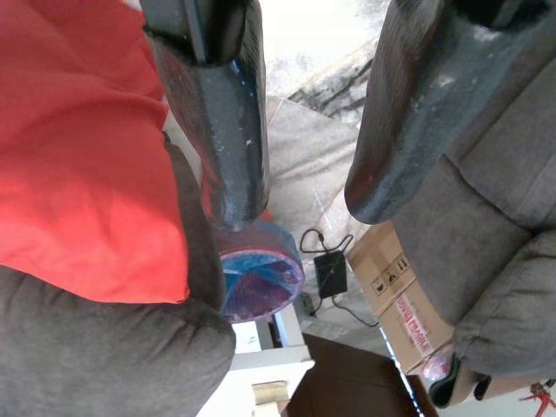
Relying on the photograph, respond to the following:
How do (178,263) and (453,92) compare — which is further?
(178,263)

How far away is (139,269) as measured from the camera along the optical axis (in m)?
0.30

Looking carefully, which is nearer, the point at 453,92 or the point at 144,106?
the point at 453,92

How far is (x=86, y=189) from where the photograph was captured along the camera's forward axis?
10.67 inches

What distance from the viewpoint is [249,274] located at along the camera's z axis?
0.86 m

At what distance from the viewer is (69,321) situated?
312 millimetres

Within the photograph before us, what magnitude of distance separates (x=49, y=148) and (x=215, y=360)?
258 mm

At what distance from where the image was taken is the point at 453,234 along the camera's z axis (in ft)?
2.24

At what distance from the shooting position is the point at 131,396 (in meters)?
0.34

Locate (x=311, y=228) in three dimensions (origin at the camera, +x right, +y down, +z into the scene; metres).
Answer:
(0.096, 0.051, 1.066)

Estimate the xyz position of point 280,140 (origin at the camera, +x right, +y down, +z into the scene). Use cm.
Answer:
(-0.1, -17.5, 82.9)

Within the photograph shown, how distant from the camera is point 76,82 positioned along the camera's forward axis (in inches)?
13.25

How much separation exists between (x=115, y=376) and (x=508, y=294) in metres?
0.57

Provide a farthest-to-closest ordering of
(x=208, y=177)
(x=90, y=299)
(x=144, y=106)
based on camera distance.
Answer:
(x=144, y=106)
(x=90, y=299)
(x=208, y=177)

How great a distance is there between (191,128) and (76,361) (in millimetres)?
343

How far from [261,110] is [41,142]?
280 mm

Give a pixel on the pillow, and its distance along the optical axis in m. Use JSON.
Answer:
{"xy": [78, 148], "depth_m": 0.289}

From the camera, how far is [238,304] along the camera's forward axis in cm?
85.4
